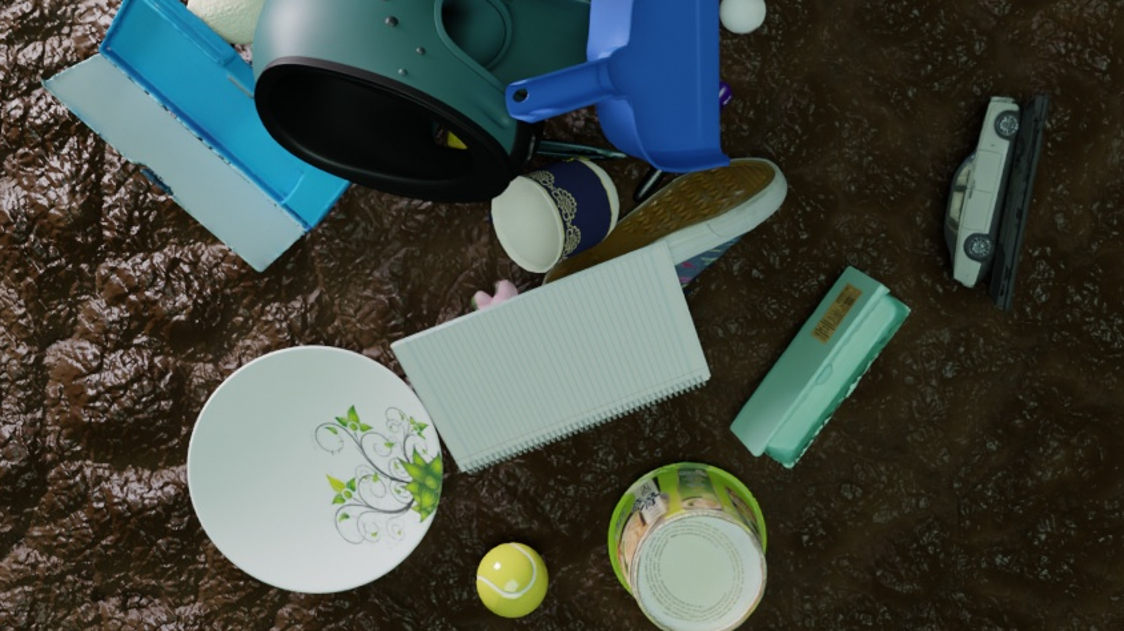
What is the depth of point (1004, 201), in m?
1.045
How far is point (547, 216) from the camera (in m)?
1.028
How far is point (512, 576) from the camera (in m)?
1.080
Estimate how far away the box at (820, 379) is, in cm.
108.3
